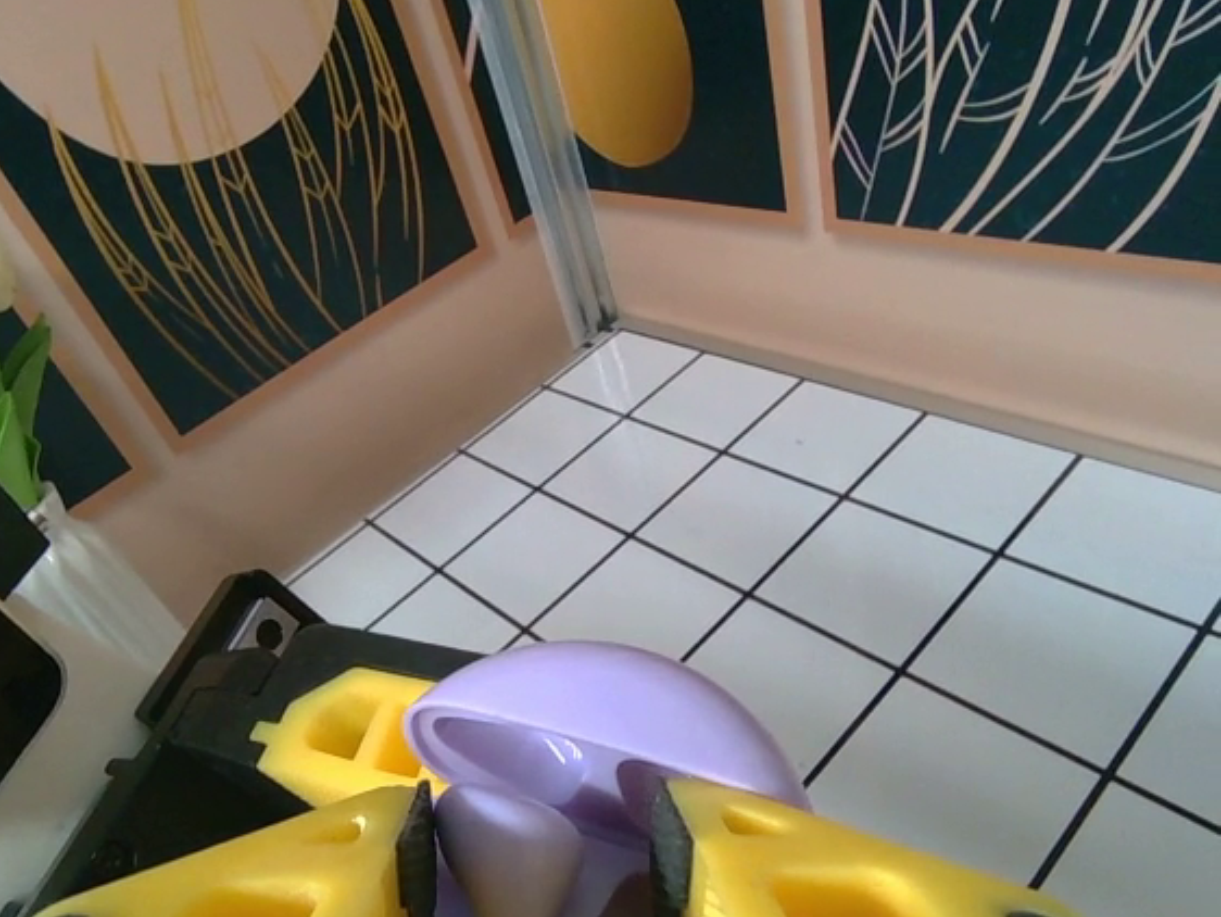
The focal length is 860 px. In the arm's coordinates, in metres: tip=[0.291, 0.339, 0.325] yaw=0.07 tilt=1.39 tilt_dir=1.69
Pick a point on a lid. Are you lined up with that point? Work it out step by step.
Lid: at (576, 726)
Spot straight below the gripper: (568, 877)
Gap right in the image ~ 0.006 m
Gap up in the image ~ 0.006 m
Image right, in the arm's axes = (cos(yaw), sin(yaw)) = (cos(0.07), sin(0.07)) = (0.998, 0.070)
Image up, in the arm's axes = (-sin(yaw), cos(yaw)) = (-0.070, 0.998)
Move = gap right * image right + gap up * image up = 0.006 * (0.998, 0.070) + 0.006 * (-0.070, 0.998) = (0.006, 0.006) m
Target = tip + move = (0.291, 0.339) + (0.006, 0.006) = (0.297, 0.345) m
Length of the move = sqrt(0.006**2 + 0.006**2) = 0.008 m
Lined up (within 0.02 m)? 0.008 < 0.02, so yes
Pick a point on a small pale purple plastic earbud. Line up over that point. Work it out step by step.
Small pale purple plastic earbud: at (513, 852)
Spot straight below the gripper: (568, 877)
Gap right in the image ~ -0.006 m
Gap up in the image ~ 0.002 m
Image right, in the arm's axes = (cos(yaw), sin(yaw)) = (cos(0.07), sin(0.07)) = (0.998, 0.070)
Image up, in the arm's axes = (-sin(yaw), cos(yaw)) = (-0.070, 0.998)
Move = gap right * image right + gap up * image up = -0.006 * (0.998, 0.070) + 0.002 * (-0.070, 0.998) = (-0.006, 0.002) m
Target = tip + move = (0.291, 0.339) + (-0.006, 0.002) = (0.285, 0.341) m
Length of the move = sqrt((-0.006)**2 + 0.002**2) = 0.006 m
Already lined up (within 0.02 m)? 0.006 < 0.02, so yes
